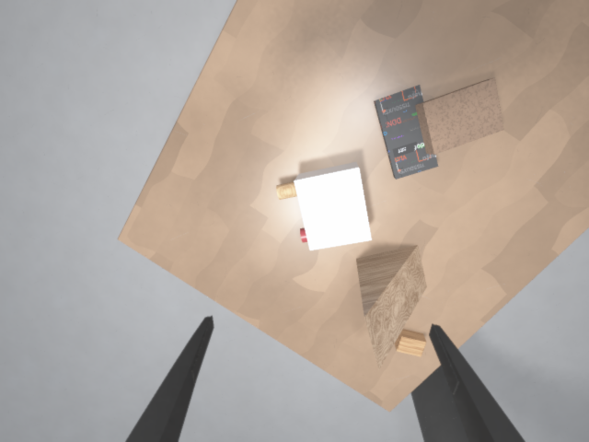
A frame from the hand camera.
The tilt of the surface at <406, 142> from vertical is 90°.
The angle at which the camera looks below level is 71°.
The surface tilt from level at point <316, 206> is 0°.
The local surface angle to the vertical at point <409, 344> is 89°.
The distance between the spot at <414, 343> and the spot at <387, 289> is 0.157 meters.
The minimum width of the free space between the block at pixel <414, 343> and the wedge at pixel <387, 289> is 0.059 meters.
